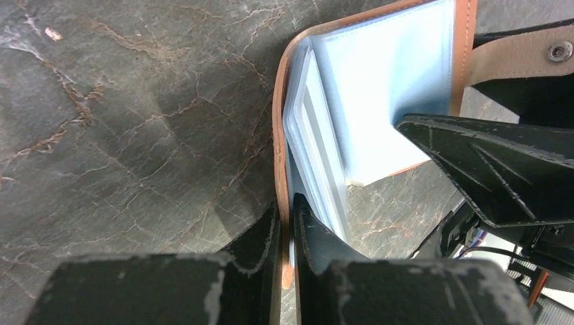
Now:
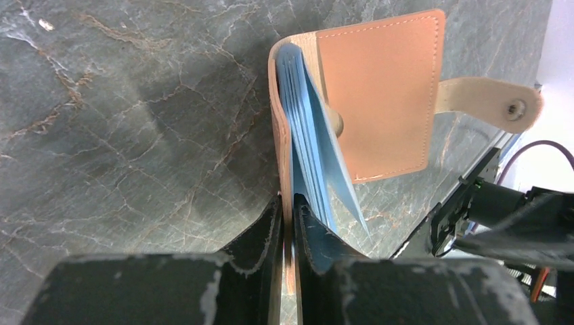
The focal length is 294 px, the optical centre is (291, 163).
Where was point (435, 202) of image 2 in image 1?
[447, 210]
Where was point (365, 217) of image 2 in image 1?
[378, 228]
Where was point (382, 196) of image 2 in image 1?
[397, 206]
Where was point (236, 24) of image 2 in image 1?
[259, 30]
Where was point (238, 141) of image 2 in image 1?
[255, 156]
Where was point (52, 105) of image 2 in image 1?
[58, 122]
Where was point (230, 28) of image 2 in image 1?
[252, 36]
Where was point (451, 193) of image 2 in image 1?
[463, 202]
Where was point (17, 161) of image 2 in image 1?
[19, 183]
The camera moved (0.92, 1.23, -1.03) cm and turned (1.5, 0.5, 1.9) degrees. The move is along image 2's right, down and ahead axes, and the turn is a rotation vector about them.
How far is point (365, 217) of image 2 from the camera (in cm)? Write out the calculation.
Match in image 1: (378, 228)
Lens distortion: small
Corrected for the turn = (378, 228) rotated by (-1.5, -0.5, -1.9) degrees = (378, 233)
Disparity in y = 233 - 217 = 16 px
Pixels from centre = 233 - 163 = 70 px
Depth = (focal length · move down - pixels from centre · move ahead) / disparity = (294 · 1.23 - 70 · (-1.03)) / 16 = (361.62 - (-72.1)) / 16 = 433.72 / 16 = 27.1 cm
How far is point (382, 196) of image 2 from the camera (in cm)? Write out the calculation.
Match in image 1: (397, 206)
Lens distortion: small
Corrected for the turn = (397, 206) rotated by (-1.5, -0.5, -1.9) degrees = (396, 210)
Disparity in x = 396 - 382 = 14 px
Pixels from centre = 396 - 291 = 105 px
Depth = (focal length · move right - pixels from centre · move ahead) / disparity = (294 · 0.92 - 105 · (-1.03)) / 14 = (270.48 - (-108.15)) / 14 = 378.63 / 14 = 27.0 cm
